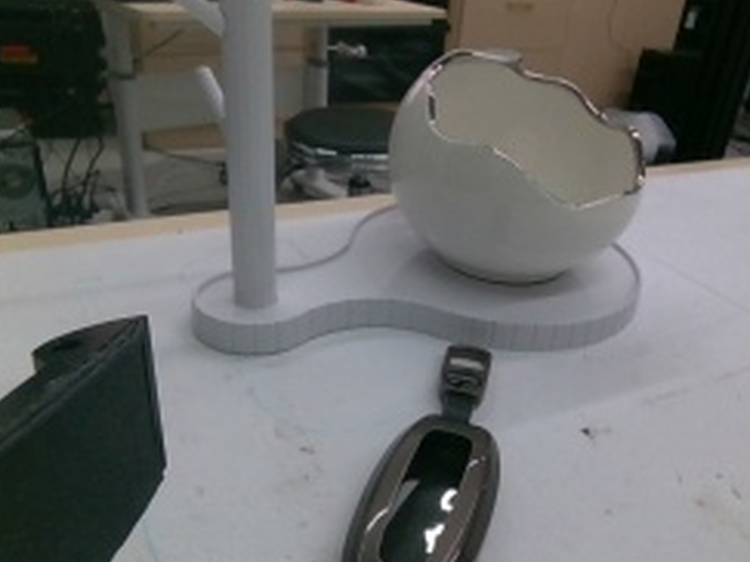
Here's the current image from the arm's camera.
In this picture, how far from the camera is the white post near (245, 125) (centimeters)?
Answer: Depth: 27.2 centimeters.
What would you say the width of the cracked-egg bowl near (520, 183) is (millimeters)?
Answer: Roughly 126 millimeters.
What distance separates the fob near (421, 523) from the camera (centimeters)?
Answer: That's 20.4 centimeters.
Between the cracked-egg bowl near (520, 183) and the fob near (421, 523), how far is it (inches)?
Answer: Close to 6.4 inches.
